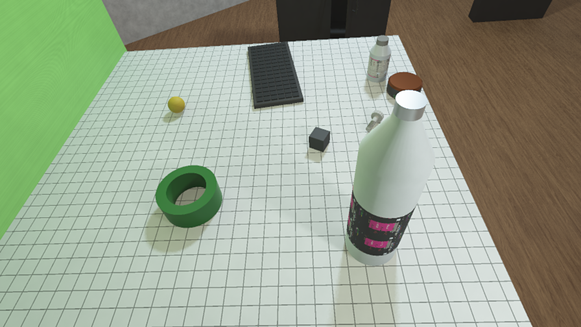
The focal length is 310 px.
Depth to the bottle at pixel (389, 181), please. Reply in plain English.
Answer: The bottle at pixel (389, 181) lies at roughly 34.4 centimetres from the camera.
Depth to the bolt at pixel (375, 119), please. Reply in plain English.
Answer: The bolt at pixel (375, 119) lies at roughly 72.1 centimetres from the camera.
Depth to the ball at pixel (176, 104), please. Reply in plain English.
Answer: The ball at pixel (176, 104) lies at roughly 78.1 centimetres from the camera.
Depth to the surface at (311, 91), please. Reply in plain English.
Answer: The surface at (311, 91) lies at roughly 83.6 centimetres from the camera.
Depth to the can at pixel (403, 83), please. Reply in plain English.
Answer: The can at pixel (403, 83) lies at roughly 77.7 centimetres from the camera.
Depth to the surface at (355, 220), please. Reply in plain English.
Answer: The surface at (355, 220) lies at roughly 45.2 centimetres from the camera.
